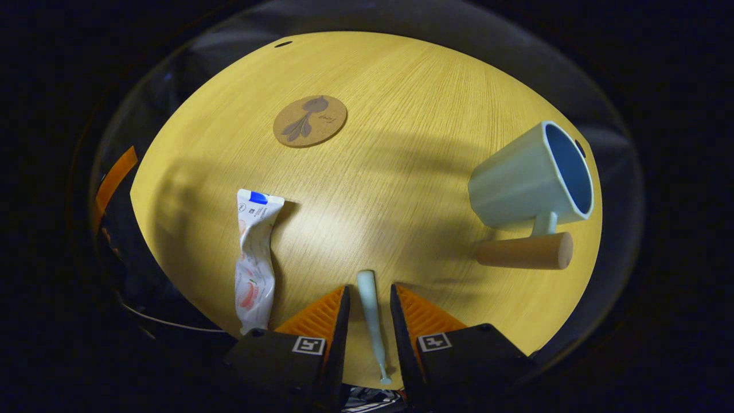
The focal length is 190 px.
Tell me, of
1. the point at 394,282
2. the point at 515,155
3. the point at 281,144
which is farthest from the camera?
the point at 281,144

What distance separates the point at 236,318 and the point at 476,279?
25.0 cm

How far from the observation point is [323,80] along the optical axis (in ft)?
0.581

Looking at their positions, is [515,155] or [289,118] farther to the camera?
[289,118]

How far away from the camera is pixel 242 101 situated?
17.0 centimetres

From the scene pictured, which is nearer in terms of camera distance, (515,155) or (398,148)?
(515,155)

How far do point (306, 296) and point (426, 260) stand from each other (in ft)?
0.354

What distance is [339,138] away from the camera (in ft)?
0.531

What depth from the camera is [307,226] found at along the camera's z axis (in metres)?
0.147

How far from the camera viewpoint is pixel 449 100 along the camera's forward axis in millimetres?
173

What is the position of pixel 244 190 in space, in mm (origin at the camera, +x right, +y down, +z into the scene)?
(-100, -20, 126)

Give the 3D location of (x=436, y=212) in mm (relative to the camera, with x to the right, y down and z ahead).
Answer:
(59, 1, 150)

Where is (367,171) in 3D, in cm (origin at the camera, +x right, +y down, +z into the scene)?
(0.1, -3.9, 15.6)

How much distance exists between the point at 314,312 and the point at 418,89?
0.275 m

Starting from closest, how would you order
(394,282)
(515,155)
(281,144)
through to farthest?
(515,155) → (394,282) → (281,144)

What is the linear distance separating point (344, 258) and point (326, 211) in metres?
0.046

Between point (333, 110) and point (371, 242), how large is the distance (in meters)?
0.155

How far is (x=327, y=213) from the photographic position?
149mm

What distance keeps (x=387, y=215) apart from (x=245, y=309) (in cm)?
15.5

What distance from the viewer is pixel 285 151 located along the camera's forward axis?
160mm

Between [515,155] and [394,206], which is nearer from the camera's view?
[515,155]

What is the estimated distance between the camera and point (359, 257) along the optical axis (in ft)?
0.468

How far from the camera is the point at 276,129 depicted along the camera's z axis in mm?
162
